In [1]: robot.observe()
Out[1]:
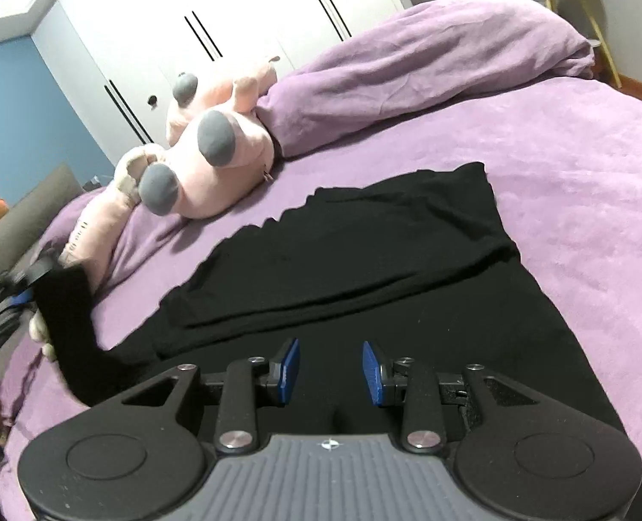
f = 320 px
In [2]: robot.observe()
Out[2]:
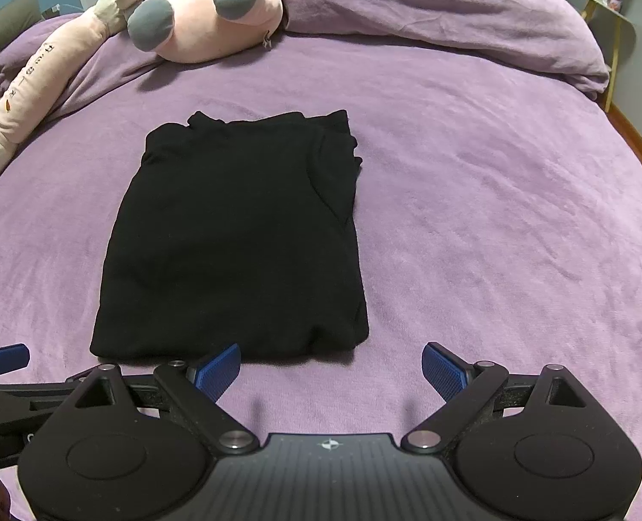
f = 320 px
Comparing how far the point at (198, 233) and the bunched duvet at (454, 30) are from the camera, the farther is the bunched duvet at (454, 30).
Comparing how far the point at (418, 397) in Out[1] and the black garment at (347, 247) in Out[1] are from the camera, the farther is the black garment at (347, 247) in Out[1].
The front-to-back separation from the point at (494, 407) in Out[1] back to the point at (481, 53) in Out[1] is 34.8 cm.
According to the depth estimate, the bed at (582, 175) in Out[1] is 21.9 cm from the camera.
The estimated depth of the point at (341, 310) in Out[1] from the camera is 25.2 cm.
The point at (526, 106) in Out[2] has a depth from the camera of 35.9 cm.
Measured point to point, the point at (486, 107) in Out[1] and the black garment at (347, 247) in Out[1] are 33.4 cm apart.
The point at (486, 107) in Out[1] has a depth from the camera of 40.1 cm.
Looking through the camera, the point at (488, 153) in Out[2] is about 31.0 cm away.
